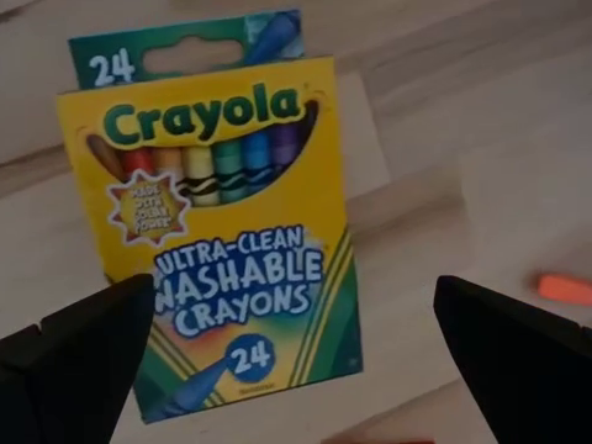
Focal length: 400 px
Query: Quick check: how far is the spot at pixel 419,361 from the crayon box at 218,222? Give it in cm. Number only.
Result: 10.9
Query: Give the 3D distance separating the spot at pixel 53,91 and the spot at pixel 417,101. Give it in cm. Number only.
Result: 11.4
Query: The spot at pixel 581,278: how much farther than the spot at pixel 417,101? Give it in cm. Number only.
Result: 3.6
